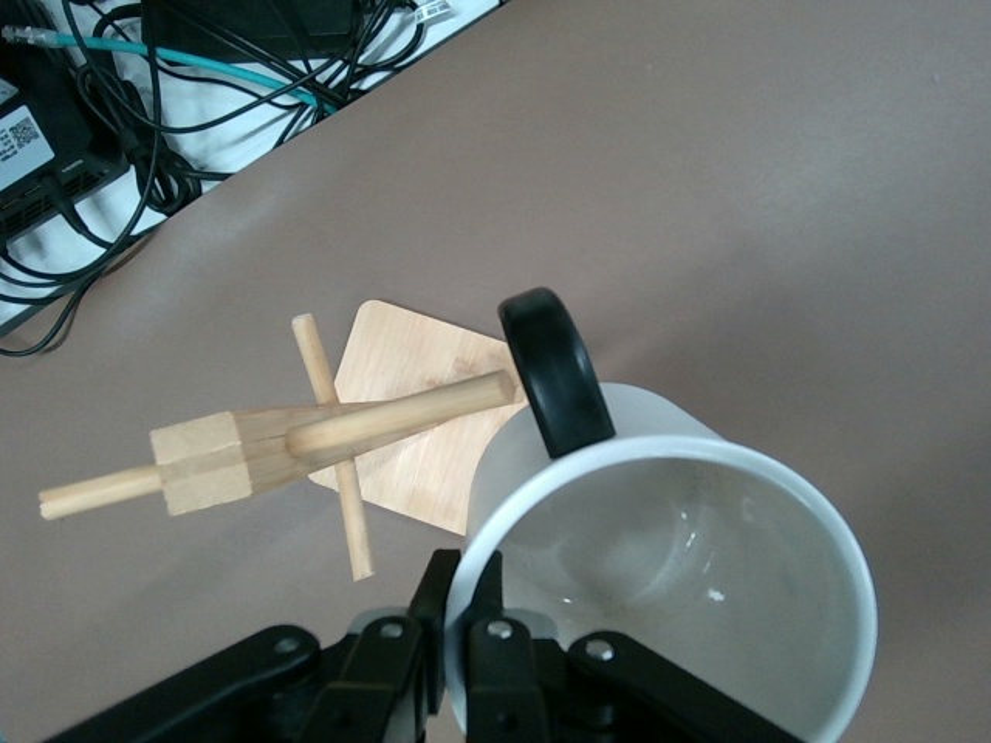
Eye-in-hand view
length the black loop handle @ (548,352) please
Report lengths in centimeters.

About 3.7 cm.

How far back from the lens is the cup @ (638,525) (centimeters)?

About 21.4 cm.

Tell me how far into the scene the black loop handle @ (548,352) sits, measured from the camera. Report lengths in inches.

About 5.2 in.

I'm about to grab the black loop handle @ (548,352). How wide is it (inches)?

About 0.6 in.

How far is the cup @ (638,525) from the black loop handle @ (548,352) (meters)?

About 0.108 m.

